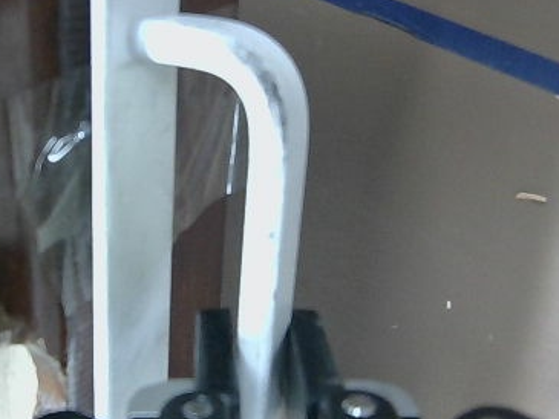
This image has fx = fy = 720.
**How far apart, point to point, are the surface at (360, 331) and the handle at (265, 210)?
[A] 0.110 m
[B] 0.331 m
[C] 0.191 m**
[C] 0.191 m

**How far is it from the surface at (153, 320) over to the surface at (274, 355)?
[A] 0.032 m
[B] 0.284 m
[C] 0.066 m
[D] 0.137 m**
[A] 0.032 m

**What's the distance to the handle at (265, 210) from the camera position?
[A] 0.125 m
[B] 0.269 m
[C] 0.058 m**
[A] 0.125 m

**depth check: the surface at (455, 71) vs the surface at (244, 101), which is farther
[A] the surface at (455, 71)
[B] the surface at (244, 101)**
[A] the surface at (455, 71)

**Give me the range from the camera to the surface at (153, 320).
[A] 0.301 m
[B] 0.579 m
[C] 0.082 m
[D] 0.157 m**
[D] 0.157 m

**What's the distance from my viewpoint to the surface at (360, 331)?
[A] 1.161 m
[B] 0.596 m
[C] 0.306 m**
[C] 0.306 m

**What's the distance to the surface at (95, 364) from the camera position?
[A] 0.222 m
[B] 0.149 m
[C] 0.333 m
[D] 0.498 m**
[B] 0.149 m

**distance the surface at (95, 364) and the surface at (140, 225)
[A] 0.064 m
[B] 0.032 m**
[B] 0.032 m

